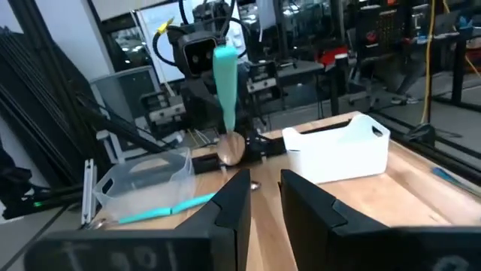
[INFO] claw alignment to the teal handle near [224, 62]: 3cm left, 4cm up.
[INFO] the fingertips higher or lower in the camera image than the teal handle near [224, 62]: Lower.
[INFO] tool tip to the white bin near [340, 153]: 39cm.
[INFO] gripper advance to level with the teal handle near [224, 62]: 11cm.
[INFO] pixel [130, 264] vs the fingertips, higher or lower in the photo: Lower.
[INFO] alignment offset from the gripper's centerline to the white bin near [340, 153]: 17cm right, 14cm down.
